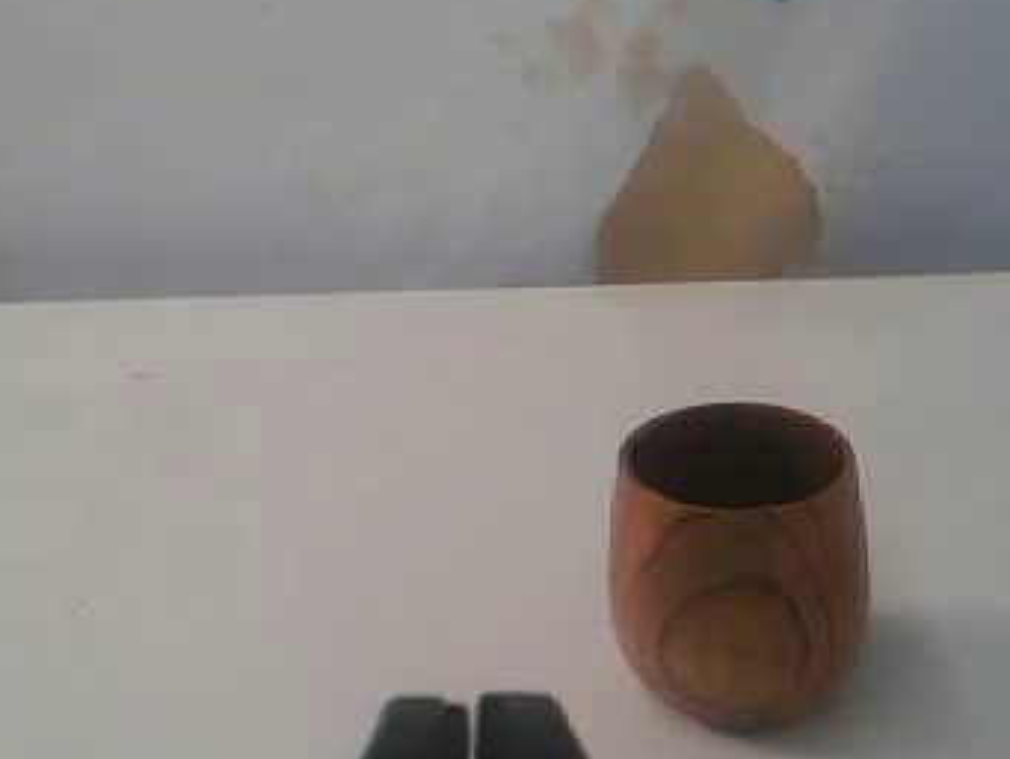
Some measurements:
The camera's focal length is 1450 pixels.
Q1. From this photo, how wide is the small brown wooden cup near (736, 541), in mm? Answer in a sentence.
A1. Side to side, the width of the small brown wooden cup near (736, 541) is about 71 mm.

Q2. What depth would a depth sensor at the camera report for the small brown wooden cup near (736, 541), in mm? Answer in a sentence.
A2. The image puts the small brown wooden cup near (736, 541) at a depth of 392 mm.

